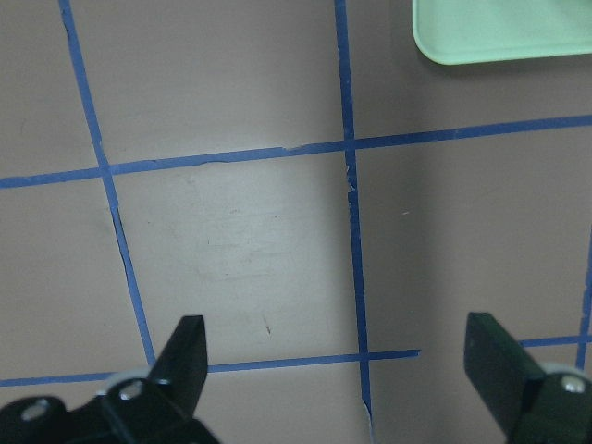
1. Which is at less depth: the point at (149, 408) or the point at (442, 80)?
the point at (149, 408)
2. How far back from the lens is the point at (342, 140)?
15.9 inches
3. i need the depth for the point at (335, 211)
16.7 inches
4. What depth would a depth sensor at the camera report for the point at (14, 416)?
3.5 inches
5. Estimate how far from the lens the point at (418, 183) is.
16.3 inches
6. What depth would a depth sensor at the camera report for the point at (295, 419)?
19.9 inches
